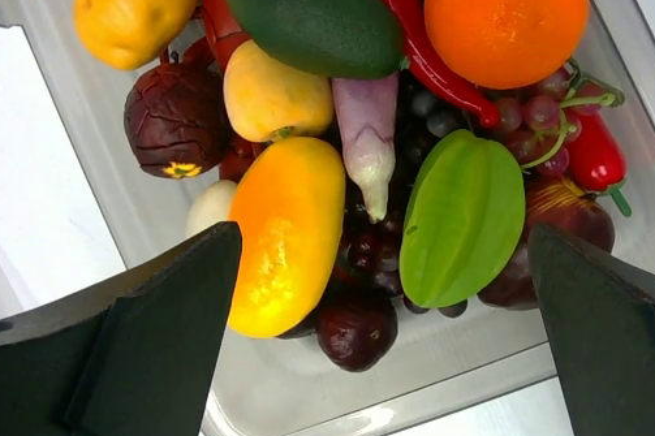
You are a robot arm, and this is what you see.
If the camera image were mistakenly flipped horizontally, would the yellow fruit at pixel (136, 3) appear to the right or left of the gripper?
right
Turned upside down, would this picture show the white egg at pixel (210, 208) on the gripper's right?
yes
